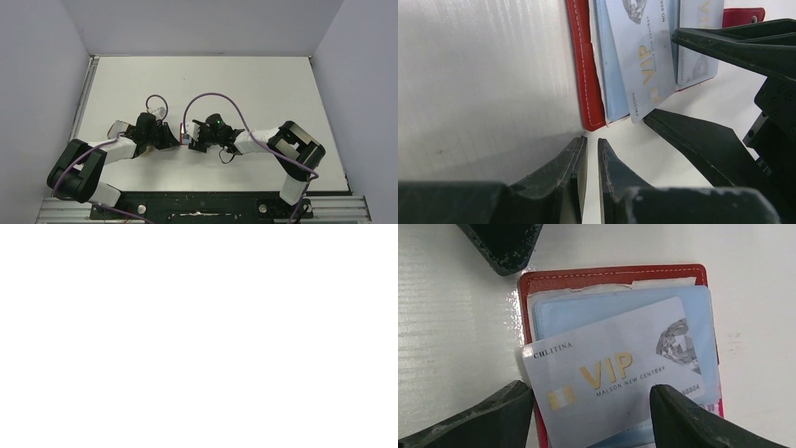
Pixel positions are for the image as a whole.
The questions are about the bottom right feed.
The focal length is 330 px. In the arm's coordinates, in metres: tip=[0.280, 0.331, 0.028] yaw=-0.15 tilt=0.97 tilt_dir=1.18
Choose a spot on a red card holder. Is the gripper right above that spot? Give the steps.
Red card holder: at (530, 293)
Going straight down, the gripper lands at: (586, 393)
Error right in the picture ≈ -0.026 m
Error up in the picture ≈ 0.046 m
Picture right, in the arm's axes = (cos(yaw), sin(yaw)) = (cos(-0.15), sin(-0.15)) = (0.989, -0.149)
Picture up, in the arm's axes = (-sin(yaw), cos(yaw)) = (0.149, 0.989)
Move = error right · picture right + error up · picture up = -0.026 · (0.989, -0.149) + 0.046 · (0.149, 0.989) = (-0.019, 0.049) m
New position = tip + move = (0.280, 0.331) + (-0.019, 0.049) = (0.261, 0.380) m
Length of the move = √((-0.019)² + 0.049²) = 0.053 m
Lined up (within 0.02 m)? 0.053 ≥ 0.02, so no
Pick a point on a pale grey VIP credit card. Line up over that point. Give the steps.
Pale grey VIP credit card: at (614, 372)
Going straight down, the gripper lands at: (586, 393)
Error right in the picture ≈ 0.014 m
Error up in the picture ≈ 0.009 m
Picture right, in the arm's axes = (cos(yaw), sin(yaw)) = (cos(-0.15), sin(-0.15)) = (0.989, -0.149)
Picture up, in the arm's axes = (-sin(yaw), cos(yaw)) = (0.149, 0.989)
Move = error right · picture right + error up · picture up = 0.014 · (0.989, -0.149) + 0.009 · (0.149, 0.989) = (0.015, 0.007) m
New position = tip + move = (0.280, 0.331) + (0.015, 0.007) = (0.295, 0.338) m
Length of the move = √(0.015² + 0.007²) = 0.017 m
Lined up before moving (within 0.02 m)? 0.017 < 0.02, so yes
